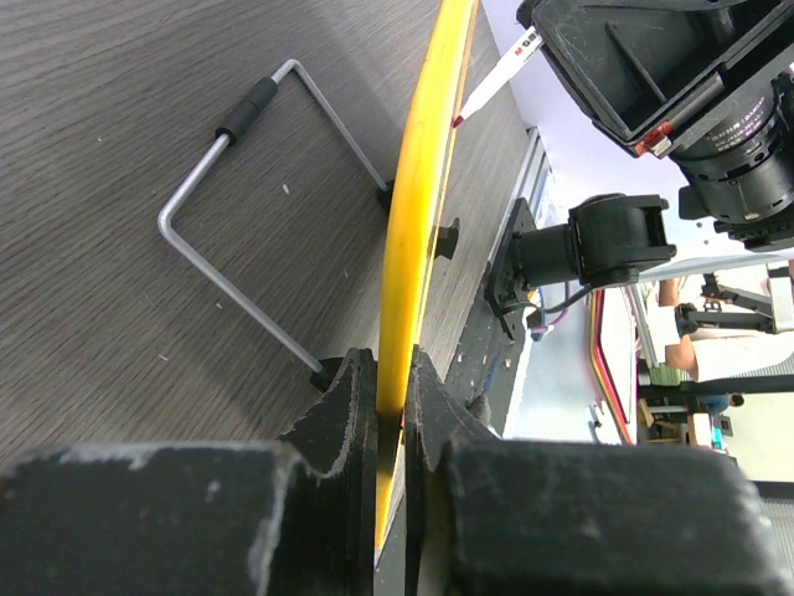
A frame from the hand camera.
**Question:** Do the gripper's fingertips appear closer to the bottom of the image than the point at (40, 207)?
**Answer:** yes

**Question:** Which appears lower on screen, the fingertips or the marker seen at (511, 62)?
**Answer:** the fingertips

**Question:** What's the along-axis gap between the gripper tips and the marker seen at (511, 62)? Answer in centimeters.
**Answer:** 16.1 centimeters

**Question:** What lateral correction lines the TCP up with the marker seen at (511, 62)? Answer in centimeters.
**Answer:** 6.1 centimeters to the right

